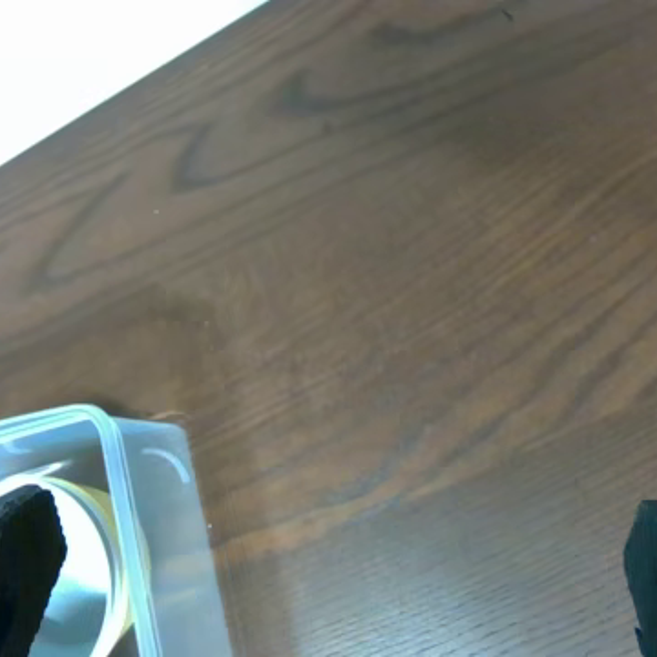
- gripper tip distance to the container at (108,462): 223 mm
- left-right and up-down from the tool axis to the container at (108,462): 111 mm left, then 108 mm down
